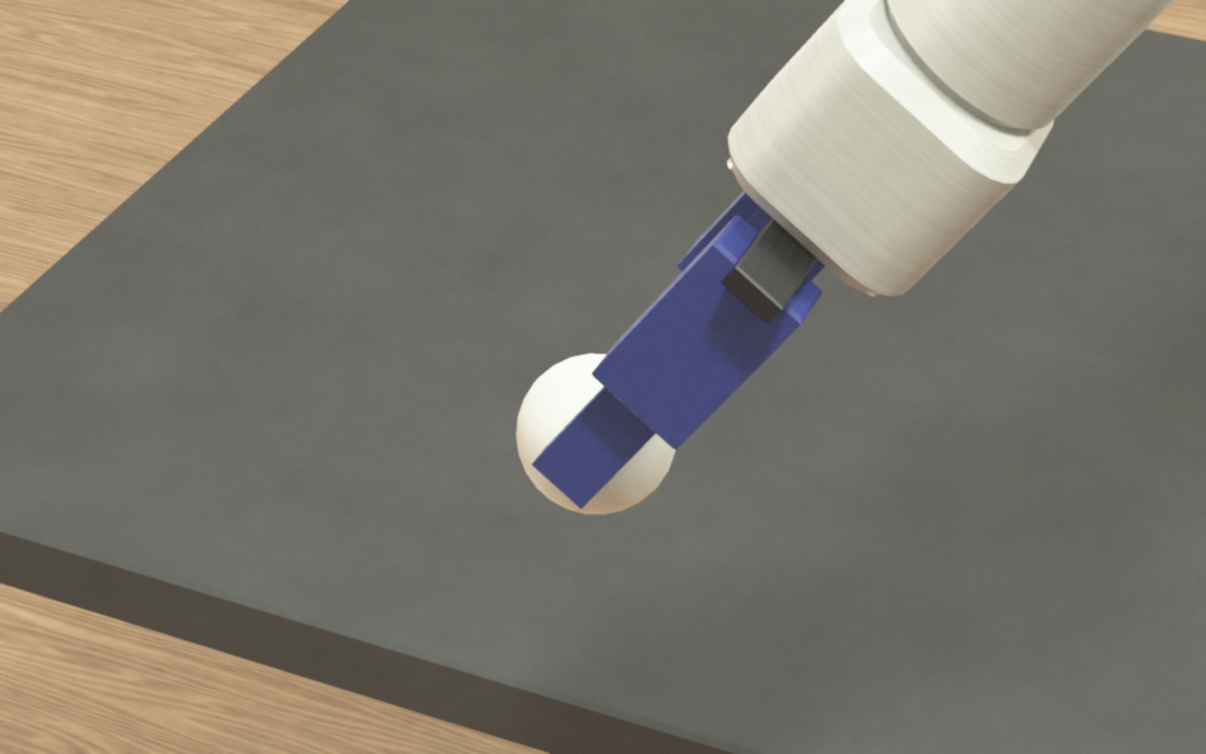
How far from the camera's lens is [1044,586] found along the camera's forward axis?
1044 millimetres

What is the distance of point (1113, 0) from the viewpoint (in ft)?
2.017

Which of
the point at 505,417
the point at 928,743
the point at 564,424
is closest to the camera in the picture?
the point at 564,424

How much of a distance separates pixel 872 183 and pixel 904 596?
42.0 centimetres

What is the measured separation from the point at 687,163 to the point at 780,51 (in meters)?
0.109

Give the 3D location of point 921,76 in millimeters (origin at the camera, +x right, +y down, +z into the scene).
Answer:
(69, -65, 633)

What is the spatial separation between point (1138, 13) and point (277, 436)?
56.6cm

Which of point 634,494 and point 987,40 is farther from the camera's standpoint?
point 634,494

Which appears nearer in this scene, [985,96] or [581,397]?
[985,96]

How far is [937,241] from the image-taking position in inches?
25.46

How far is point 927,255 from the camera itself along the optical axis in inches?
25.58

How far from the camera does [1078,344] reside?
1.166 meters

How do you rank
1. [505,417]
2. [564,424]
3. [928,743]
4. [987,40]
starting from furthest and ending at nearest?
[505,417] > [928,743] > [564,424] > [987,40]

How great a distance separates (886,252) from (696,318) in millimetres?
45

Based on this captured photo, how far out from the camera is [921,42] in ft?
2.071

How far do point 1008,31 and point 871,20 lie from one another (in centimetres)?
3.2

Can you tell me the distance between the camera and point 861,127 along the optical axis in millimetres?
636

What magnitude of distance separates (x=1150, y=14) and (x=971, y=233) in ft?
2.005

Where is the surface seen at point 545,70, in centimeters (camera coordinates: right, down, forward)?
(-2.7, -14.1, 135.3)

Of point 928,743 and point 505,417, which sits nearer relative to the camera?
point 928,743

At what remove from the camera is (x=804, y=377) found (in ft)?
3.775

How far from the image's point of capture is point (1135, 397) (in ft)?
3.728

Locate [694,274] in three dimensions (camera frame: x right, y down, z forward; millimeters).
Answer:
(20, -23, 654)
